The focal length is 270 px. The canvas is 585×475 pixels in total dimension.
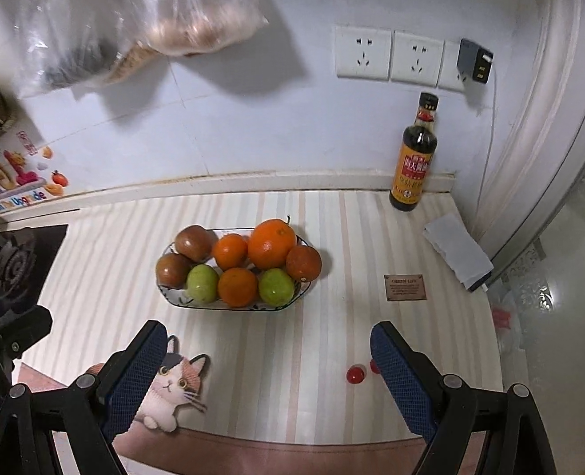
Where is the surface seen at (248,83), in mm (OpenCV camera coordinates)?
(-67, -252, 392)

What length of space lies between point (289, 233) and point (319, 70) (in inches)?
10.48

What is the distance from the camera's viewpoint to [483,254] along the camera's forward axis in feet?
1.456

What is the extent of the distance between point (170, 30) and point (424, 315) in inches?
21.06

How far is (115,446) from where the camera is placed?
0.913 ft

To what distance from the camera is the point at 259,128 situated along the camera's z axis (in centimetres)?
46.9

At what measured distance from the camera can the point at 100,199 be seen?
0.587m

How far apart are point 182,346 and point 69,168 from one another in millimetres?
531

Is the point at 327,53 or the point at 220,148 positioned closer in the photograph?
the point at 327,53

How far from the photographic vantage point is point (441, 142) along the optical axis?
1.540 feet

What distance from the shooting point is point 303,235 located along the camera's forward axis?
0.509m

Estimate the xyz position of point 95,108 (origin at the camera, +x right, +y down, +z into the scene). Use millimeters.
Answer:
(-376, -260, 389)

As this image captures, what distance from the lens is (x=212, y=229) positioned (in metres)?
0.530

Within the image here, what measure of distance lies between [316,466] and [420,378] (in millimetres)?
340

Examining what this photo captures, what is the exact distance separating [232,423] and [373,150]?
53.0 cm

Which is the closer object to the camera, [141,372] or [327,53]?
[141,372]

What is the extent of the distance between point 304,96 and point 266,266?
0.286 metres

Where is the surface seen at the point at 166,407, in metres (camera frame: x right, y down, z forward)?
(-0.189, 0.262, 0.331)

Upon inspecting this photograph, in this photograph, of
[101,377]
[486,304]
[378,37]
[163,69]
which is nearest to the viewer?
[101,377]

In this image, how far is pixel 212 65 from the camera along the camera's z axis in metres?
0.361

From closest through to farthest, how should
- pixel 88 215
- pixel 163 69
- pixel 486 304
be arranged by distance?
pixel 163 69 < pixel 486 304 < pixel 88 215

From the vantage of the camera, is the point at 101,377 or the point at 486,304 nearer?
the point at 101,377

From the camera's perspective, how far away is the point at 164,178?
1.851 feet
